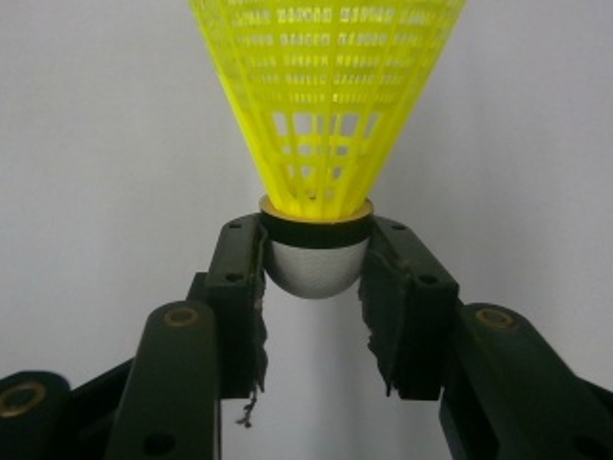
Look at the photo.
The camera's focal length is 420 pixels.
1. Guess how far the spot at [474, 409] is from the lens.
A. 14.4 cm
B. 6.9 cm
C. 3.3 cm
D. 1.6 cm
B. 6.9 cm
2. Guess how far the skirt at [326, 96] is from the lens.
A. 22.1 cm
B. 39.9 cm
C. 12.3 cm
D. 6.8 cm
D. 6.8 cm
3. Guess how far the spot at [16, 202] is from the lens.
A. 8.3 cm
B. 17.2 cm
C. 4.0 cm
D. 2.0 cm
B. 17.2 cm
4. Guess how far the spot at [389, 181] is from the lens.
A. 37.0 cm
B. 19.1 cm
B. 19.1 cm
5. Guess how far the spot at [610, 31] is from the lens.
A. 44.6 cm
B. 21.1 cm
B. 21.1 cm
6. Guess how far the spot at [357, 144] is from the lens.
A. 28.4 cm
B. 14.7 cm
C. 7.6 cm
C. 7.6 cm
